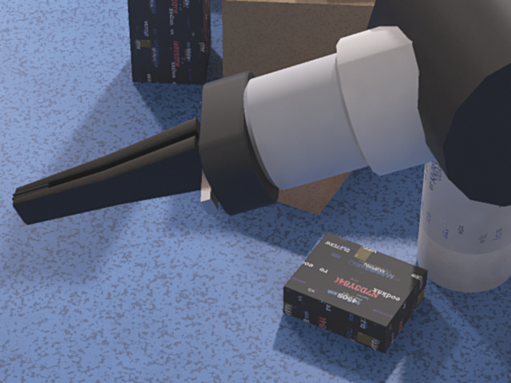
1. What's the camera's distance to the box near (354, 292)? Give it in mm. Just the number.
1149
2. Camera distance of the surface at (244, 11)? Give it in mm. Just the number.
1285
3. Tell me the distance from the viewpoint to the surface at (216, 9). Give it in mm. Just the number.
1482
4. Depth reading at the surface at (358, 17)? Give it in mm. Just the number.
1281
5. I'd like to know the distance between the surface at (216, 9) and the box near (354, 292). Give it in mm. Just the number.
430
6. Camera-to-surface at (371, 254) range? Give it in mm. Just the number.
1180
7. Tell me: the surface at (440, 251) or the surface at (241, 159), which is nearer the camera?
surface at (241, 159)
